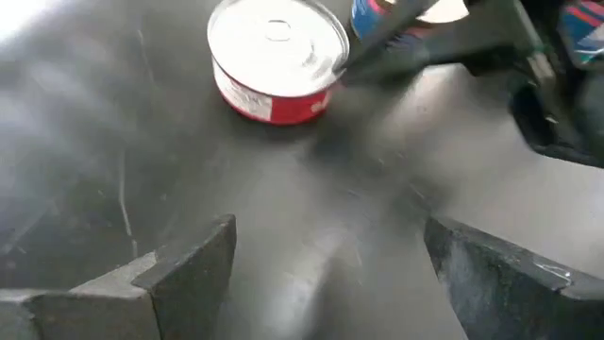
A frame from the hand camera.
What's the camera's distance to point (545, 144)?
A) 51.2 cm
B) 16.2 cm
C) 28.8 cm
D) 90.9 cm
B
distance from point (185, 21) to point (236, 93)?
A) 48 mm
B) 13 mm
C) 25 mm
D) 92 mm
D
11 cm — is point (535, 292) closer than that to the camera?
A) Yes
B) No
A
